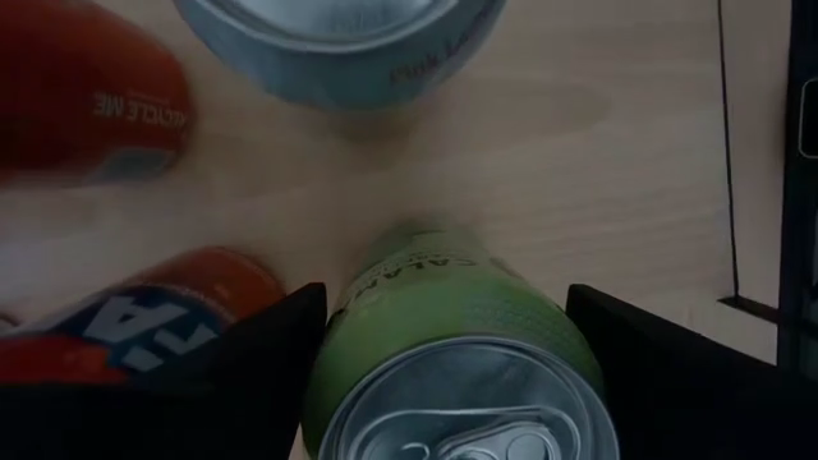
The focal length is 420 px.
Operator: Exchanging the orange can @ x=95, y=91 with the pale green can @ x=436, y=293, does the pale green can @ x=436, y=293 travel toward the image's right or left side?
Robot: left
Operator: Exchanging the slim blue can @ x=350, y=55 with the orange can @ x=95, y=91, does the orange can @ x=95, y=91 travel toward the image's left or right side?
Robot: right
